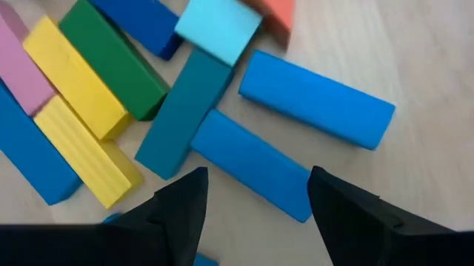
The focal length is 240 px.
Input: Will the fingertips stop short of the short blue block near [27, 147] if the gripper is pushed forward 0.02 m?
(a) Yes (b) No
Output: a
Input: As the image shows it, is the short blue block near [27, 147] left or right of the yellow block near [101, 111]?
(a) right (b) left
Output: b
